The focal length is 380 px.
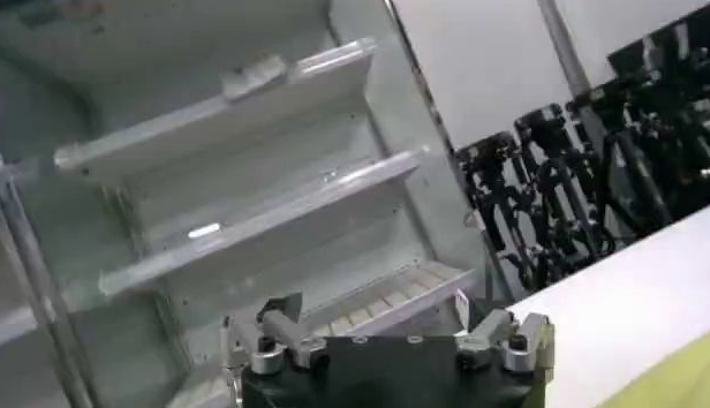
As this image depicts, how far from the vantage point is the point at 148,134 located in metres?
0.972

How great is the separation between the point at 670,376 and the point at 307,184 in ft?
3.860

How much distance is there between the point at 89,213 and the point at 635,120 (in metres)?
1.873

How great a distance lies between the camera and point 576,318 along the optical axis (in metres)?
0.467

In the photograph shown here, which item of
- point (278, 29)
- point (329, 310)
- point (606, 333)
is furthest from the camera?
point (278, 29)

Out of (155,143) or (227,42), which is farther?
(227,42)

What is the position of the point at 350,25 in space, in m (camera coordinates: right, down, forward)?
(-0.013, -0.556, 1.191)

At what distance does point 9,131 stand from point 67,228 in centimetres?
25.4

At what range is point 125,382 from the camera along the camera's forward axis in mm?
907

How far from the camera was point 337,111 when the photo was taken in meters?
1.427

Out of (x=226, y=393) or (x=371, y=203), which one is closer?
(x=226, y=393)

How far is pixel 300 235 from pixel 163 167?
0.525m

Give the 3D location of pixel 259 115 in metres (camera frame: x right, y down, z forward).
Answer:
(-0.300, -0.277, 1.203)

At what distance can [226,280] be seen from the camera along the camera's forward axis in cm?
129.3

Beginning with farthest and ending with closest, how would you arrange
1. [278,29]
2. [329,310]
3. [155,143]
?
[278,29]
[329,310]
[155,143]

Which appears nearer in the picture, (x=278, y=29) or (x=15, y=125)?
(x=15, y=125)

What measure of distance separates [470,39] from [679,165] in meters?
0.953

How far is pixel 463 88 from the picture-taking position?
5.549ft

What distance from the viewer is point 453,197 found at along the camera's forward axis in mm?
1006

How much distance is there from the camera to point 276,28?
1.416 metres

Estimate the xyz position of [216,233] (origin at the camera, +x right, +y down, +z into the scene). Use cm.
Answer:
(-35.9, 7.6, 98.2)

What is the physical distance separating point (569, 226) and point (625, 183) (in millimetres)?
397

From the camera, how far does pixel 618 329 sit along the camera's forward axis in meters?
0.411
